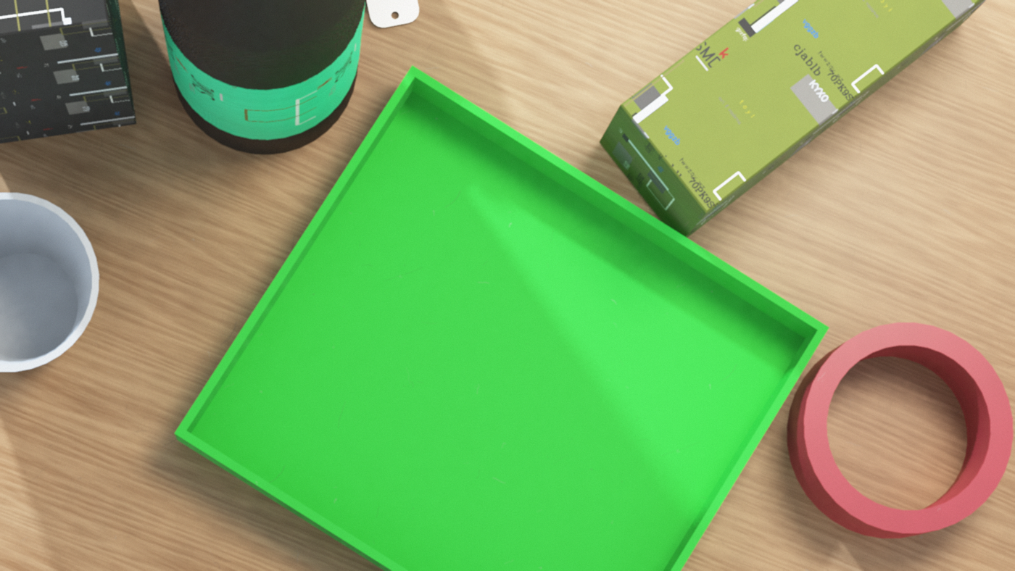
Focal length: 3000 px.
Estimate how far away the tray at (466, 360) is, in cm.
137.6
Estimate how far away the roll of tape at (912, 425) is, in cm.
138.7
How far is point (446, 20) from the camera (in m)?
1.431
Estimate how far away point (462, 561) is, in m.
1.395
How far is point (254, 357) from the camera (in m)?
1.400
